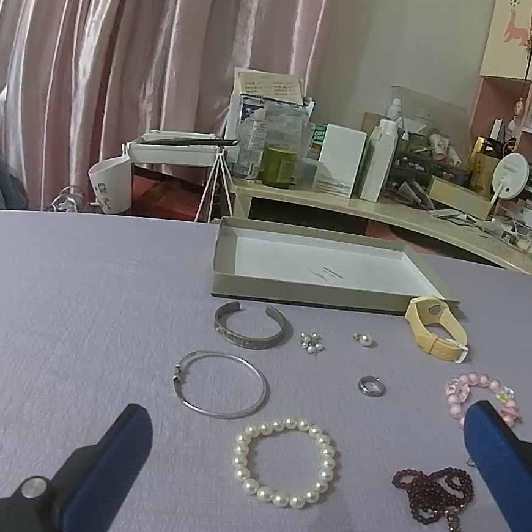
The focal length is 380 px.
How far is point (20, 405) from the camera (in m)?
0.199
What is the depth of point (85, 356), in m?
0.262
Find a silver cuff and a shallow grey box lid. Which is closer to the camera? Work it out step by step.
Silver cuff: pixel (228, 308), depth ≈ 36.4 cm
Shallow grey box lid: pixel (269, 261), depth ≈ 48.8 cm
Comparison: 36.4 < 48.8
Closer to the camera: silver cuff
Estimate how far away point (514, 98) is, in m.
1.249
